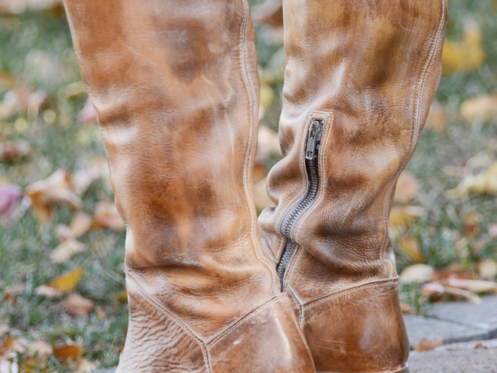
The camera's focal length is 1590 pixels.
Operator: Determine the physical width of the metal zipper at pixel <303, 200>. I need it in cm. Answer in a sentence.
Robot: The metal zipper at pixel <303, 200> is roughly 1.1cm across.
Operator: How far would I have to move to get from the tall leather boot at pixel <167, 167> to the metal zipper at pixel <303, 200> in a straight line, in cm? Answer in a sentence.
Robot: The actual distance between the tall leather boot at pixel <167, 167> and the metal zipper at pixel <303, 200> is close to 16.9cm.
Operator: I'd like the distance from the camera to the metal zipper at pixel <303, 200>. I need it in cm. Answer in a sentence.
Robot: Looking through the camera, the metal zipper at pixel <303, 200> is about 128.3cm away.
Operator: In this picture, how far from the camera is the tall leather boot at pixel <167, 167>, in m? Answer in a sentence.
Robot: In this image, the depth of the tall leather boot at pixel <167, 167> is roughly 1.155m.
